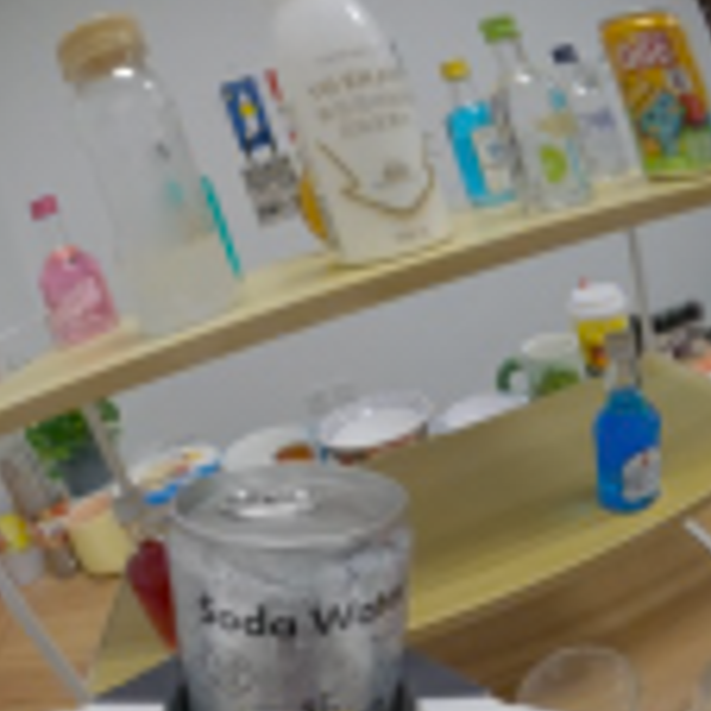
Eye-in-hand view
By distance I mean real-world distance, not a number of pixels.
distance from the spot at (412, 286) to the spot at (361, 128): 6.5 cm
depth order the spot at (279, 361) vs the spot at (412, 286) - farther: The spot at (279, 361)
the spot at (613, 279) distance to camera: 222.7 cm
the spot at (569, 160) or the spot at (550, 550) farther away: The spot at (550, 550)
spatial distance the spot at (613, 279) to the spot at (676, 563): 207.7 cm
